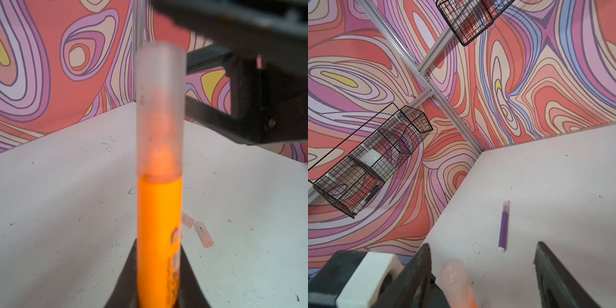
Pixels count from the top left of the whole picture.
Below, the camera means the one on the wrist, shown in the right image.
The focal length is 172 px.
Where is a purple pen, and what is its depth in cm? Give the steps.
Pixel: (503, 226)
Endpoints: (502, 251), (506, 201)
Apparent size = sqrt((506 - 502)**2 + (251 - 201)**2) = 50 px
Real size ~ 13.4 cm
Distance from the camera = focal length * real size / apparent size = 172 * 13.4 / 50 = 46.1 cm
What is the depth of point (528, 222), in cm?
41.4
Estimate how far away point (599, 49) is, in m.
0.41
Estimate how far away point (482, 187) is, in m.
0.65
